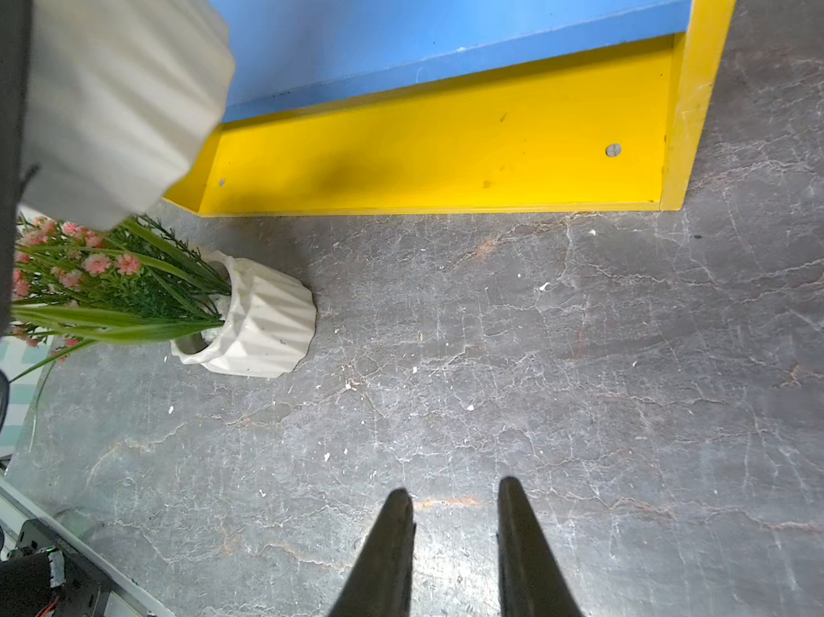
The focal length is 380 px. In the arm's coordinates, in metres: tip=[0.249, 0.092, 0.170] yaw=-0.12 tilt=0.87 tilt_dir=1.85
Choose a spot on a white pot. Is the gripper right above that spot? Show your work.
White pot: pixel (261, 340)
Going straight down, the gripper lands at: (556, 471)
Gap right in the picture ≈ -0.215 m
Gap up in the picture ≈ 0.086 m
Picture right, in the arm's axes = (cos(yaw), sin(yaw)) = (cos(-0.12), sin(-0.12)) = (0.993, -0.120)
Picture up, in the arm's axes = (-sin(yaw), cos(yaw)) = (0.120, 0.993)
Move = gap right × picture right + gap up × picture up = -0.215 × (0.993, -0.120) + 0.086 × (0.120, 0.993) = (-0.203, 0.111) m
Target = tip + move = (0.249, 0.092) + (-0.203, 0.111) = (0.046, 0.203) m
Distance to move = √((-0.203)² + 0.111²) = 0.231 m
Lined up (within 0.02 m)? 0.231 ≥ 0.02, so no
